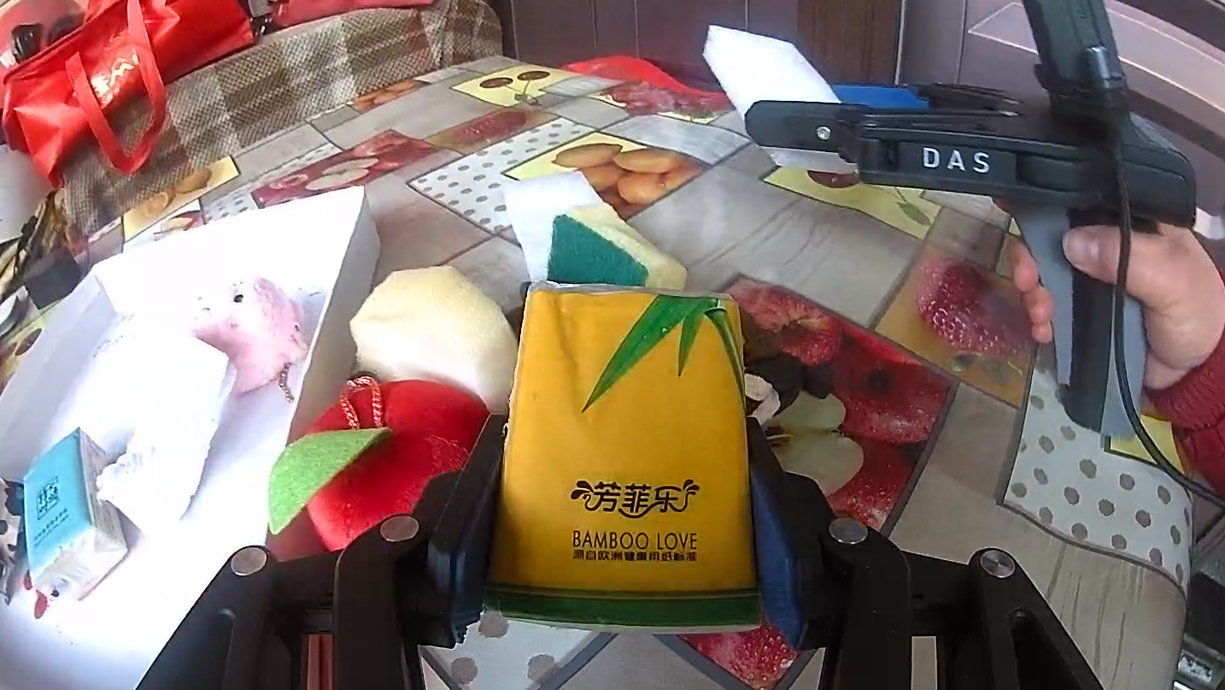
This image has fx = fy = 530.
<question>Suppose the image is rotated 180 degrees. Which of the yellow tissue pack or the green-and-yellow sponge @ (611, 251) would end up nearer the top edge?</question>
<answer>the yellow tissue pack</answer>
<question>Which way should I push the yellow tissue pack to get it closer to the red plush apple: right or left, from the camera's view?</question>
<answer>left</answer>
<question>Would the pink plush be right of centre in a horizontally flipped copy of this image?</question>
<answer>yes</answer>
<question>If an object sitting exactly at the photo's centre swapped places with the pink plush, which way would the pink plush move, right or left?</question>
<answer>right</answer>
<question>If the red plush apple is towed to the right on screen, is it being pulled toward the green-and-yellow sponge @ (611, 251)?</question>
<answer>yes</answer>
